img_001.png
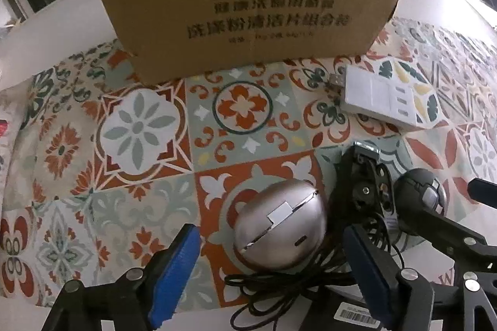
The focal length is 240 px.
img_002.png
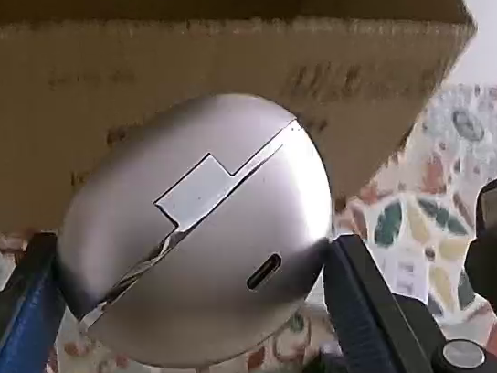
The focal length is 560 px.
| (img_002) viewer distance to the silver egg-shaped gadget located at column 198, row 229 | 10.1 cm. |
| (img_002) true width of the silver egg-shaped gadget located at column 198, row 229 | 5.8 cm. |
